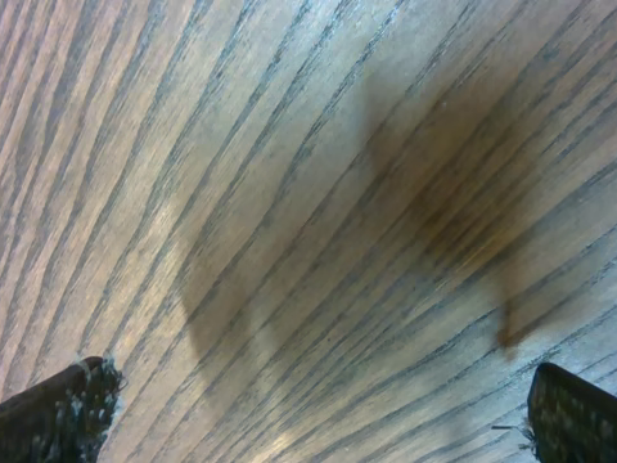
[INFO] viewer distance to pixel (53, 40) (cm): 11.4
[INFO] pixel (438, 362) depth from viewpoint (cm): 11.1
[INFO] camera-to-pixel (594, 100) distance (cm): 8.3
